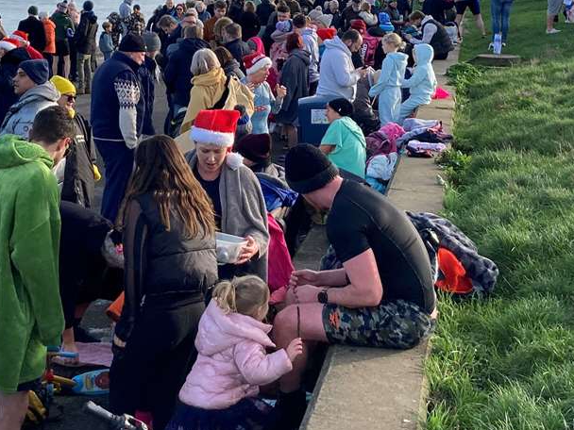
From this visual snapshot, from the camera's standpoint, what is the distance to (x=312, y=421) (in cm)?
442

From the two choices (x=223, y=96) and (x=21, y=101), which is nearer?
(x=21, y=101)

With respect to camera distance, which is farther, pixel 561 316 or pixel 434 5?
pixel 434 5

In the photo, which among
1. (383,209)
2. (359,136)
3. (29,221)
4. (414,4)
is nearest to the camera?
(29,221)

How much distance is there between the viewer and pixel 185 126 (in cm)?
950

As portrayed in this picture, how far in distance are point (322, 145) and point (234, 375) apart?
3.42 metres

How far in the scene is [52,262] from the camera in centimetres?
416

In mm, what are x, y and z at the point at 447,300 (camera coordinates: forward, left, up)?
(6000, -993, -518)

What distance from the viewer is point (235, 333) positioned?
4396 mm

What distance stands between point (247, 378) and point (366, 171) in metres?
4.62

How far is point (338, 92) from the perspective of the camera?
33.2ft

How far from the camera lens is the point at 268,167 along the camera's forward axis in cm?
789

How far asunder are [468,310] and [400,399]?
1.52 metres

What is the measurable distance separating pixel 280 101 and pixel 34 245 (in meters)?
8.68

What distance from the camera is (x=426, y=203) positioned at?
328 inches

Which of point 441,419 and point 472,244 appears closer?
point 441,419

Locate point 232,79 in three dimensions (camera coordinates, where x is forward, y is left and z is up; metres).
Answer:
(9.29, 0.54, 1.35)

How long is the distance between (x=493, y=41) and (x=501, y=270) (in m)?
13.4

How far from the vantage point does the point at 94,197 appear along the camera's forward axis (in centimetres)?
713

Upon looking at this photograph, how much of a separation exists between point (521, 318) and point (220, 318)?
2.16 metres

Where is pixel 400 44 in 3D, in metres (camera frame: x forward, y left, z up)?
(11.60, -1.41, 2.12)

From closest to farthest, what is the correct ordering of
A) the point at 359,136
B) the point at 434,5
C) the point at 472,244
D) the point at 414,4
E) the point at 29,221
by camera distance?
the point at 29,221
the point at 472,244
the point at 359,136
the point at 434,5
the point at 414,4

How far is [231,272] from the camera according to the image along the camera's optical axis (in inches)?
215
